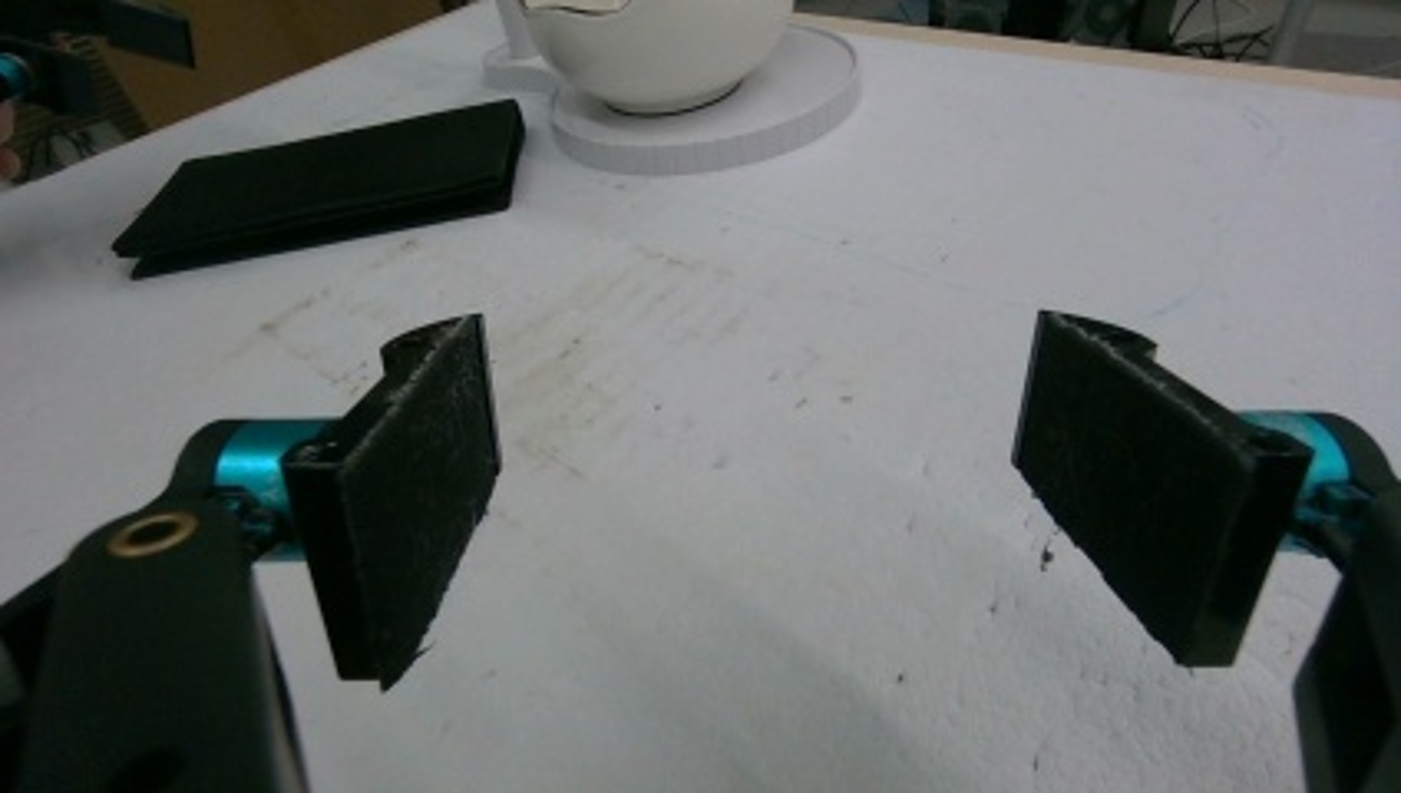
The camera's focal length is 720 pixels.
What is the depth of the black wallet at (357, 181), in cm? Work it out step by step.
Actual span: about 19.0 cm
Edges: (129, 225), (516, 152)
Span in the image = sqrt((516 - 129)^2 + (225 - 152)^2) = 394 px
Distance from the camera = focal length * actual span / span in the image = 720 * 19.0 / 394 = 34.7 cm
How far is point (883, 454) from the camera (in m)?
0.199
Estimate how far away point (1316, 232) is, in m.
0.241
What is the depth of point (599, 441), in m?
0.218
